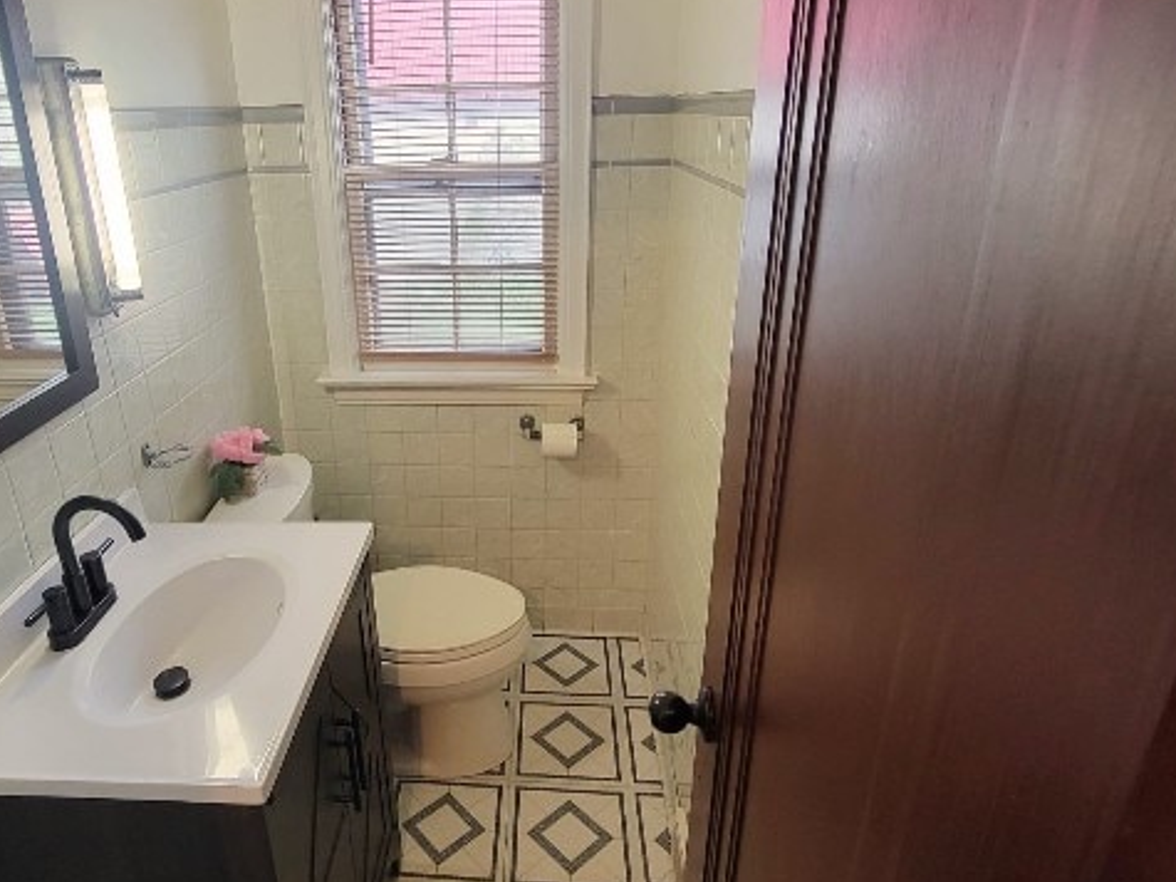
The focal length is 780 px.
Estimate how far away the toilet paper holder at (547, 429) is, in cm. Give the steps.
Edge pixels: (520, 431), (584, 433)
Real size ≈ 18.8 cm
Size in pixels = √((584 - 520)² + (433 - 431)²) = 64 px
Depth = focal length · real size / size in pixels = 780 · 18.8 / 64 = 229.1 cm
